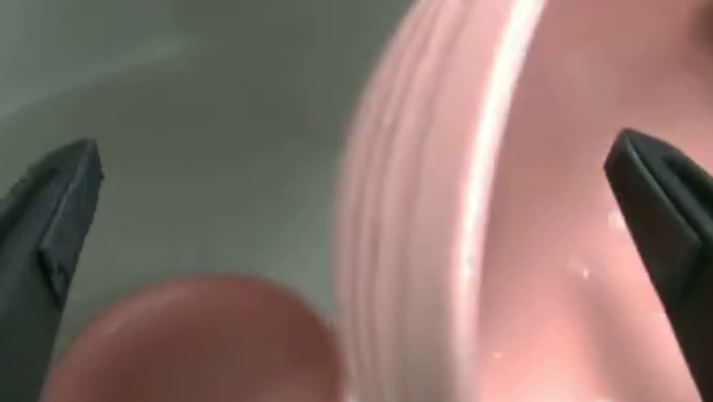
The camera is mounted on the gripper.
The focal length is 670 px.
(1) Depth of the small pink dish at <195, 400> from the viewer (cm)?
Solution: 35.6 cm
(2) Depth of pixel <214, 19> from the viewer (cm)?
Solution: 55.0 cm
(3) Depth of pixel <187, 300> from the viewer (cm)?
Solution: 38.5 cm
(4) Depth of pixel <308, 111> from the viewer (cm)?
Solution: 53.6 cm
(5) Depth of pixel <66, 398> from the viewer (cm)?
Solution: 34.2 cm
(6) Depth of pixel <162, 255> from the viewer (cm)?
Solution: 46.8 cm
(7) Can you tell me whether pixel <242, 175> or pixel <158, 398> is closer to the camera?
Solution: pixel <158, 398>
